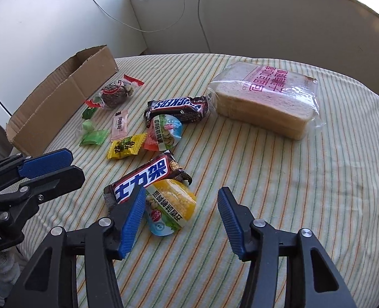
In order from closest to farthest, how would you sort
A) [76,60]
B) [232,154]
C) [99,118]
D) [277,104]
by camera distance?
[277,104] < [232,154] < [99,118] < [76,60]

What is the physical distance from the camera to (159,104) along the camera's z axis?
184 mm

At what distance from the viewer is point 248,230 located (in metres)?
0.073

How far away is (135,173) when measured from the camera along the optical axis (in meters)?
0.137

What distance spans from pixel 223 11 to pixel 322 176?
1.864ft

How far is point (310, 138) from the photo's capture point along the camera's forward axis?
14.2 cm

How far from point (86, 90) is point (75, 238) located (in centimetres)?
27.3

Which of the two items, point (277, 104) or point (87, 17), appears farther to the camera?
point (87, 17)

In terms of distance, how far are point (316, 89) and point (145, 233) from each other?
20.8cm

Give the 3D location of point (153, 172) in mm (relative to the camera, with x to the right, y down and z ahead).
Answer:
(-29, 15, 135)

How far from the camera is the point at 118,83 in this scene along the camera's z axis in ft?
0.690

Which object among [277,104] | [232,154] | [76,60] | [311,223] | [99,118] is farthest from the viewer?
[76,60]

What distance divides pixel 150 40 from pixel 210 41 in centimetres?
27.6

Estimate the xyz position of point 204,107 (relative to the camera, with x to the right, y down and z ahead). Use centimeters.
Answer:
(1.6, -4.8, 17.2)

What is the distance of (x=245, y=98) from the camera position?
0.140 meters

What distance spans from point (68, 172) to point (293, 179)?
17.8cm

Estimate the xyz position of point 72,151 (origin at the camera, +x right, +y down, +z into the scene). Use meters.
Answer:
(-0.159, -0.003, 0.192)

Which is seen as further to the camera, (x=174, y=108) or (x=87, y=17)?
(x=87, y=17)

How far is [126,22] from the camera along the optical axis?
49.0 centimetres

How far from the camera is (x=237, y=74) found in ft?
0.518

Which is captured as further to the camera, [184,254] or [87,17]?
[87,17]

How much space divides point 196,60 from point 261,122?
173 millimetres

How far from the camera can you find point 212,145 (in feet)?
0.533
